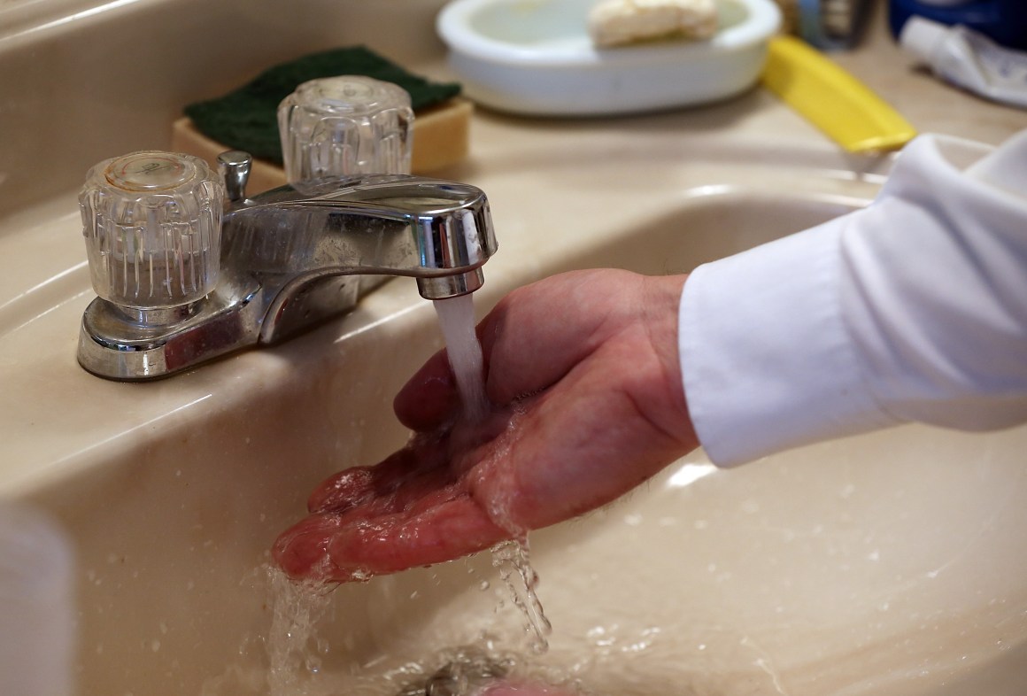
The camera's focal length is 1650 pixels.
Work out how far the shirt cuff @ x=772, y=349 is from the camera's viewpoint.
It's about 24in away.
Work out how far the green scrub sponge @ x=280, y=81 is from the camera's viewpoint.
It's about 33in away.
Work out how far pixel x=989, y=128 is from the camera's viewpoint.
It's about 36in away.
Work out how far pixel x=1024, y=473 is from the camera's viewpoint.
It's about 30in away.
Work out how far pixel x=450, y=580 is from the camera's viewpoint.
It's about 30in away.
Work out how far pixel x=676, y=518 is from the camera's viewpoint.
It's about 32in away.
